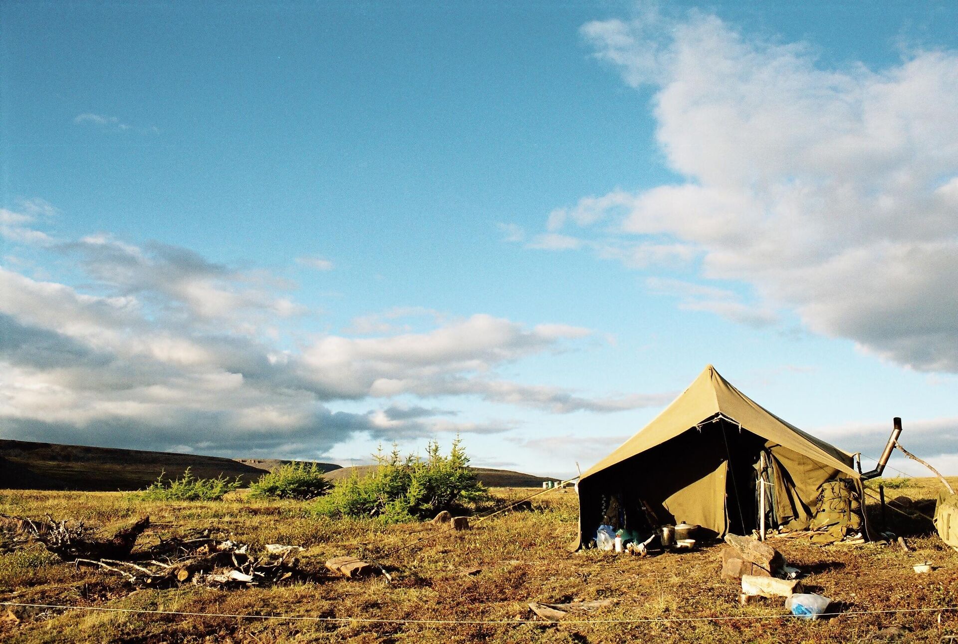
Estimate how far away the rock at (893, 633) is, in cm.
701.6
